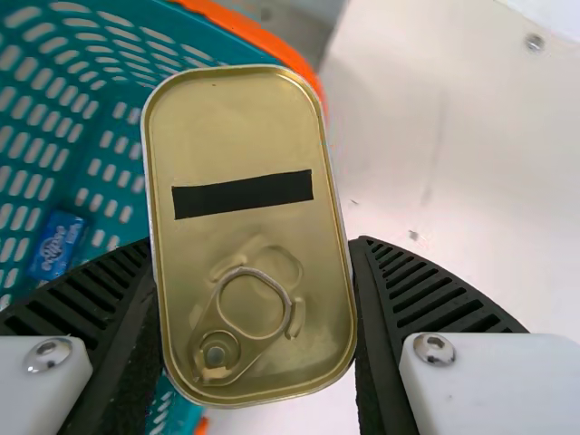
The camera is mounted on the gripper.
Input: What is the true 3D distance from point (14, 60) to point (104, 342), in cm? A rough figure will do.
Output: 31cm
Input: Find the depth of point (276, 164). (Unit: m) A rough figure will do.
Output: 0.11m
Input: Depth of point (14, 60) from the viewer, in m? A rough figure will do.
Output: 0.28m
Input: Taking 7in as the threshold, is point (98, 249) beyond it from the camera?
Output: Yes
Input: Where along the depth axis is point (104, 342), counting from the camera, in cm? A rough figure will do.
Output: 8cm
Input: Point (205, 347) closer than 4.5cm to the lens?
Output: No
